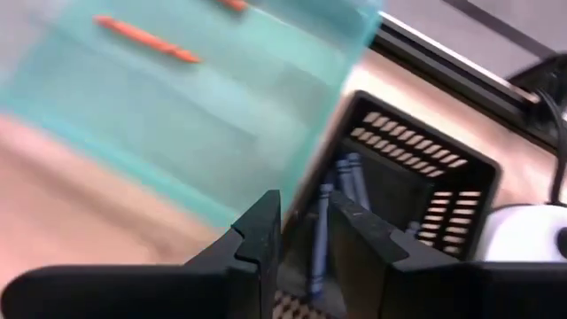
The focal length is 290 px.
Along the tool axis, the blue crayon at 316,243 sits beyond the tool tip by 8 cm.
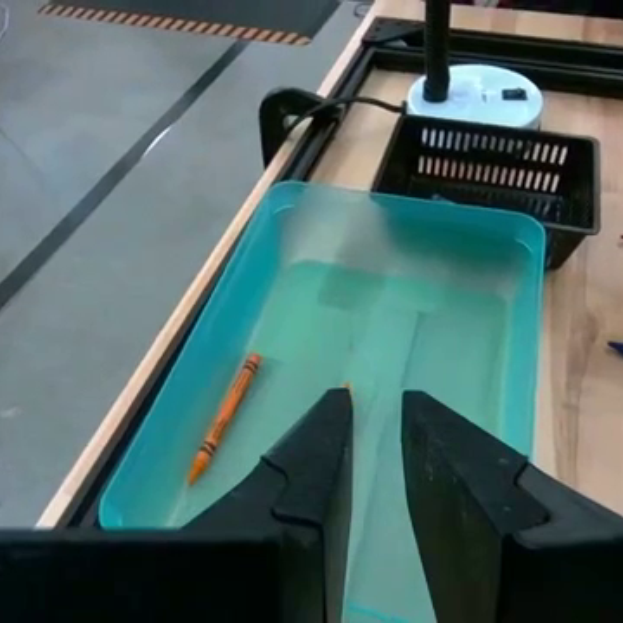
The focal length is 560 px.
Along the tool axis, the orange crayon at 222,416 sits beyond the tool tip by 20 cm.
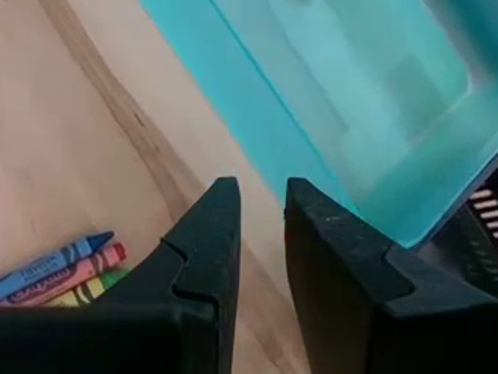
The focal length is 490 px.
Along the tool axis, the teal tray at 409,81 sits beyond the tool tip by 20 cm.
